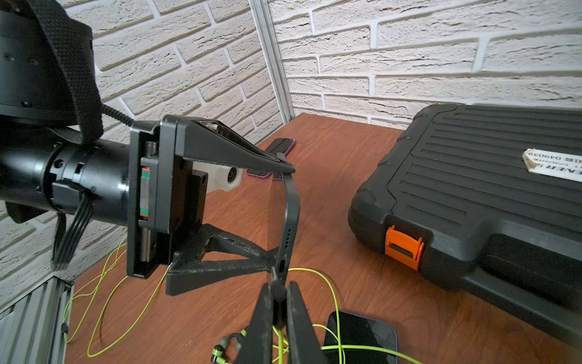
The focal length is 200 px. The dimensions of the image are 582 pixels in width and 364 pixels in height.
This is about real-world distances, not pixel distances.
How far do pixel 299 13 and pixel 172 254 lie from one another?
0.588 metres

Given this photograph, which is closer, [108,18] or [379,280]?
[379,280]

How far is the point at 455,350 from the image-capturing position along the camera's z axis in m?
0.189

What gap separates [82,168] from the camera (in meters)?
0.126

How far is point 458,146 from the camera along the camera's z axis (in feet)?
0.868

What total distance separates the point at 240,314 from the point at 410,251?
220mm

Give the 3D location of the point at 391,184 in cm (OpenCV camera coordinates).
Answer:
(13.8, 0.7, 25.5)

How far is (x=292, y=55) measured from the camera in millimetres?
604

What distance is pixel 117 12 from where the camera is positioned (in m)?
0.400

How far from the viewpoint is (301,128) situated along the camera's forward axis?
60.3cm

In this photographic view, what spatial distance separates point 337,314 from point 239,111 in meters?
0.553

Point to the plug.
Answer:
(274, 277)

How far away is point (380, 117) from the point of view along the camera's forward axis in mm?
496

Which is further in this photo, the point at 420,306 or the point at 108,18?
the point at 108,18

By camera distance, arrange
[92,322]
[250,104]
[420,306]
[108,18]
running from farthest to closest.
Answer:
[250,104]
[108,18]
[92,322]
[420,306]

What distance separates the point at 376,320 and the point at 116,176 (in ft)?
0.846

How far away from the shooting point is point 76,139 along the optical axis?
12.6 centimetres

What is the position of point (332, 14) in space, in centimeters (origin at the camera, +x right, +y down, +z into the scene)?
(11.6, -34.5, 46.1)
